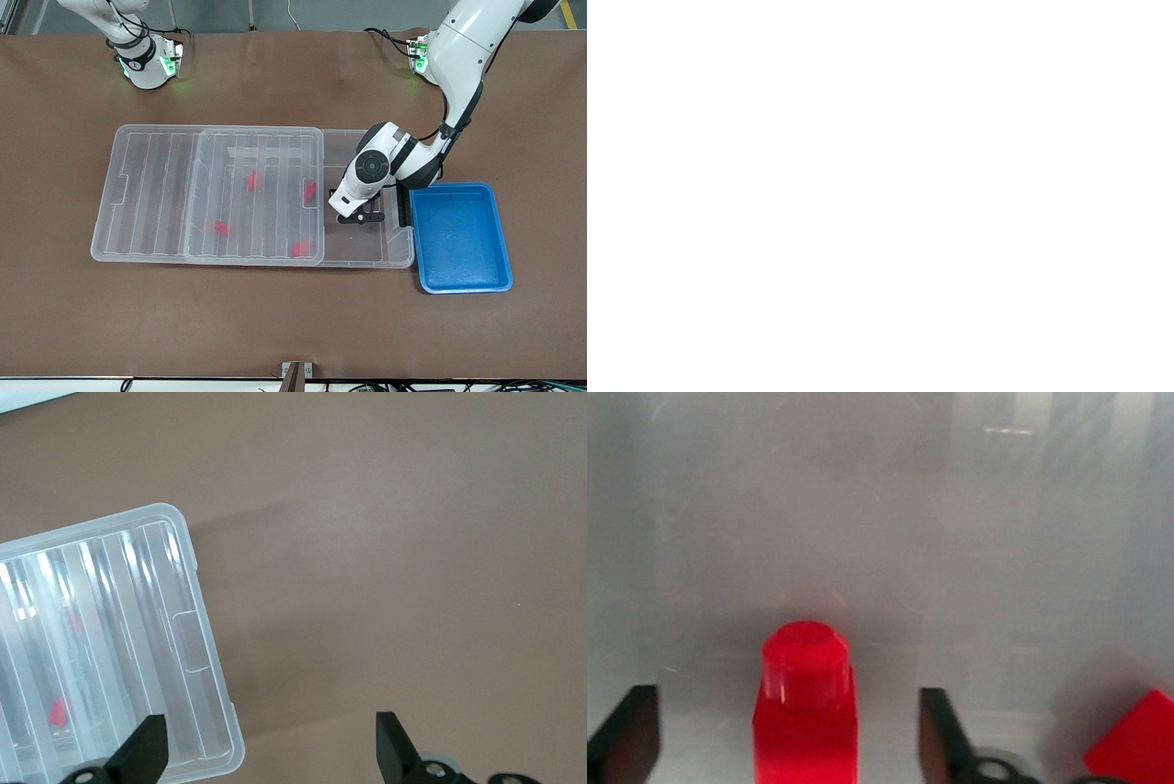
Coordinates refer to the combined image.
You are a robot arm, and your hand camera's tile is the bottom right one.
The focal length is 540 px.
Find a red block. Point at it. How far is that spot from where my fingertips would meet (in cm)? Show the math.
Where the fingertips would meet: pixel (787, 728), depth: about 16.4 cm
Red block: pixel (806, 755), depth: about 14.7 cm
Ahead = object depth - fingertip depth = 14.7 - 16.4 = -1.7 cm
Right of the fingertips: about 0.6 cm
Down from the fingertips: about 0.1 cm
Distance = sqrt(ahead^2 + right^2 + down^2) = sqrt((-1.7)^2 + 0.6^2 + 0.1^2) = 1.8 cm
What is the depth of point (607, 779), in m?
0.118
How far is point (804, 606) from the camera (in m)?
0.172
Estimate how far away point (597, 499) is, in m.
0.167
